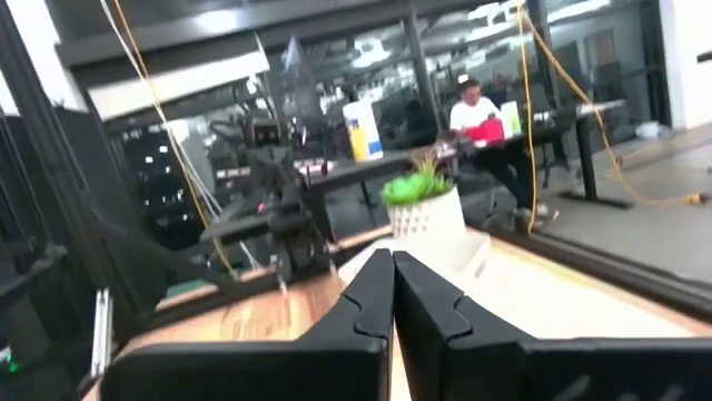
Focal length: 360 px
What is the distance between the camera and pixel [555, 82] in m? A rough figure will do.
Approximately 3.7m
How far off is pixel [540, 66] from whoever took this picture in m? A rough figure will do.
Approximately 3.7m
Pixel [257, 178] or pixel [692, 191], which one's closer?
Pixel [257, 178]
Of pixel [406, 109] and pixel [662, 248], which is a longer way from the camera?
Pixel [406, 109]
Let me know the depth of pixel [393, 30]. Measure in m. A rough figure will do.
Approximately 3.4m
